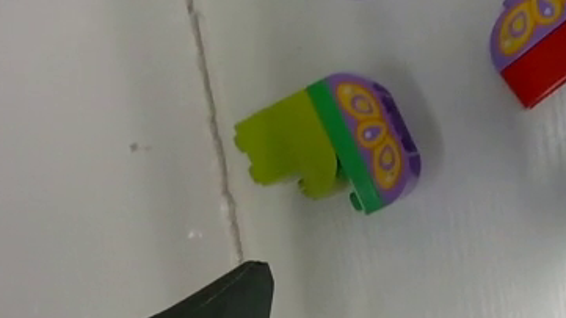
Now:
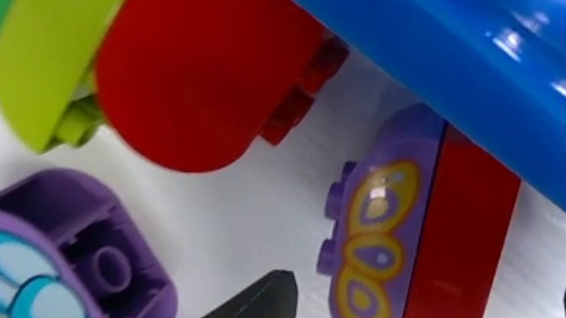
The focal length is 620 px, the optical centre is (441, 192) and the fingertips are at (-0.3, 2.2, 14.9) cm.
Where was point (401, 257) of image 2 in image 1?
[557, 17]
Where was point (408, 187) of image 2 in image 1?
out of view
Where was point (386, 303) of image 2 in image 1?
[529, 35]
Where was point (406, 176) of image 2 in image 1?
out of view
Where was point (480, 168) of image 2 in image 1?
out of view
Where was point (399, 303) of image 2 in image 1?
[534, 40]
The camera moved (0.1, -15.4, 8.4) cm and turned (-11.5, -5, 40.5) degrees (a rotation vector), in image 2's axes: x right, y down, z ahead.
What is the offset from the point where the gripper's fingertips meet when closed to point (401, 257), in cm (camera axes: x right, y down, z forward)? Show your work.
Match in image 1: (557, 17)
Lens distortion: small
Without the rotation = (557, 17) rotated by (11.5, 5, -40.5) degrees = (420, -178)
Parallax in y = -178 - 257 = -435 px
Pixels from centre = -178 - 192 = -370 px
Depth = (focal length * move down - pixels from centre * move ahead) / parallax = (620 * (-15.4) - (-370) * 8.4) / (-435) = (-9548 - (-3108)) / (-435) = -6440 / (-435) = 14.8 cm
Right of the camera = (x - centre x) * depth / focal length = (401 - 441) * 14.8 / 620 = -1.0 cm
Down from the camera = (y - centre y) * depth / focal length = (257 - 192) * 14.8 / 620 = 1.6 cm
From the fingertips = (right, down, depth) - fingertips = (-1.0, 1.6, 14.8) - (-0.3, 2.2, 14.9) = (-0.7, -0.6, -0.1) cm
Between the fingers? yes
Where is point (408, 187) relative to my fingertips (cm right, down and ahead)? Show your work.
Match in image 1: out of view, so can't triangulate
Depth by eye ≈ 14.0 cm
Right of the camera = (x - centre x) * depth / focal length = (408 - 441) * 14.0 / 620 = -0.7 cm
Down from the camera = (y - centre y) * depth / focal length = (187 - 192) * 14.0 / 620 = -0.1 cm
From the fingertips = (right, down, depth) - fingertips = (-0.7, -0.1, 14.0) - (-0.3, 2.2, 14.9) = (-0.4, -2.3, -0.9) cm
Between the fingers? no
